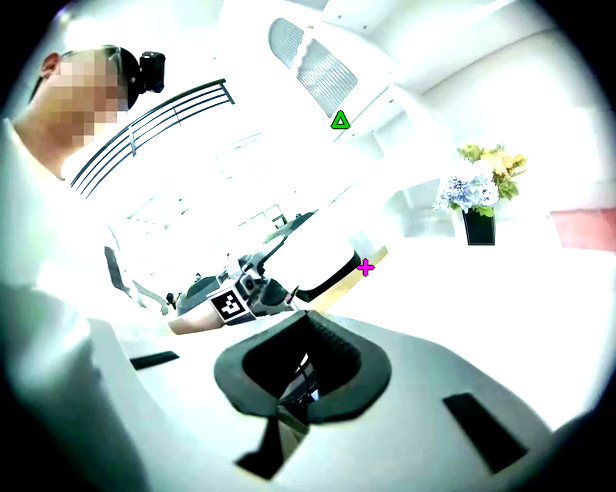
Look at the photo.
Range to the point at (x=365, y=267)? 0.699 m
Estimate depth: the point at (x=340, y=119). 0.379 m
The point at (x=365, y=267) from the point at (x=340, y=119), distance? 0.638 m
